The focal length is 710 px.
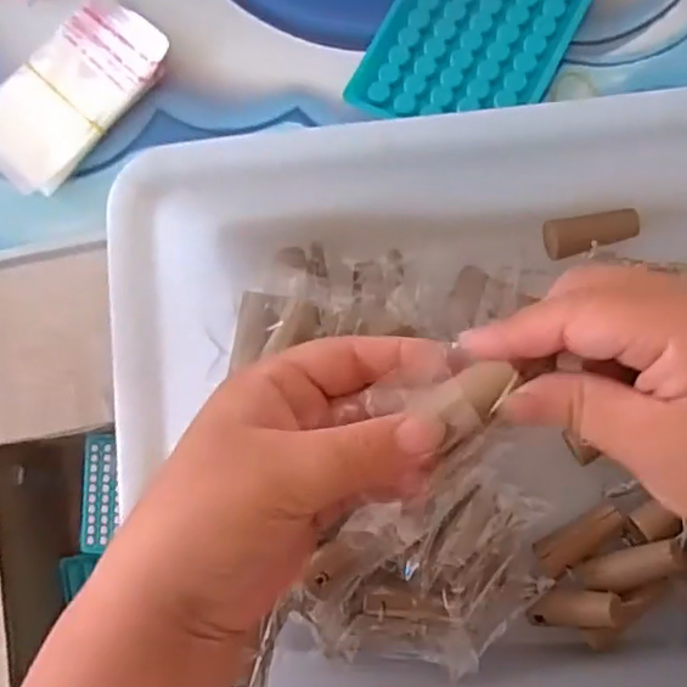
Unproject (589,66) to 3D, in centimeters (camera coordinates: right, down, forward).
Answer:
(13.0, -14.6, 36.5)

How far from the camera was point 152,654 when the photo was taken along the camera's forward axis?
0.784 ft

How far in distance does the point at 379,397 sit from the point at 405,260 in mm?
172

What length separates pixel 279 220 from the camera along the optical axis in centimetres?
38.6

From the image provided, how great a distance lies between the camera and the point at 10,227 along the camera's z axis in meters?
0.415

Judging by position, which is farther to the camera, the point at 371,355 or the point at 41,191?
the point at 41,191

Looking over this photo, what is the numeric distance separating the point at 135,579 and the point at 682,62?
35.1cm

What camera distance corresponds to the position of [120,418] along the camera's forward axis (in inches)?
13.14

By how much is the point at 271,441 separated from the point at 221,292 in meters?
0.161

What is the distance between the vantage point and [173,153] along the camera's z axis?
339mm

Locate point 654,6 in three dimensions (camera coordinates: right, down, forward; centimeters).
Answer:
(16.4, -17.8, 36.2)

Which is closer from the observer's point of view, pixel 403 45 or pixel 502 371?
pixel 502 371

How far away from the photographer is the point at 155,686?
242 mm

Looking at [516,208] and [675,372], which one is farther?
[516,208]

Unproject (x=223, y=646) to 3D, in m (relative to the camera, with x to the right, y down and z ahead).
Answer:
(-0.042, 0.108, 0.259)

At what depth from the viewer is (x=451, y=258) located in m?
0.409

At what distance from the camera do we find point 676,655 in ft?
1.165

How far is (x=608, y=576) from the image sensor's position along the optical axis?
14.12 inches

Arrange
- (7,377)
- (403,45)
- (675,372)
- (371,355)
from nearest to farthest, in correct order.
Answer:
1. (675,372)
2. (371,355)
3. (403,45)
4. (7,377)

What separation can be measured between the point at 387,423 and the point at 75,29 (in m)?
0.316

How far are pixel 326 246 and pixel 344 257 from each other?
0.039ft

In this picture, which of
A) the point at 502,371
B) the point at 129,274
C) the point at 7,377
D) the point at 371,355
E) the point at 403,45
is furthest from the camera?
the point at 7,377

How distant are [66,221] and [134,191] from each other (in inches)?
3.74
